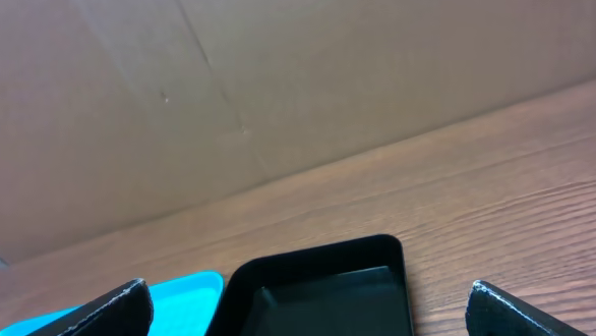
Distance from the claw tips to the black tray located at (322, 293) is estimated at 27.0 centimetres.
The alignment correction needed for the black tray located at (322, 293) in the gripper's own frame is 1.5 centimetres right and 18.6 centimetres down.
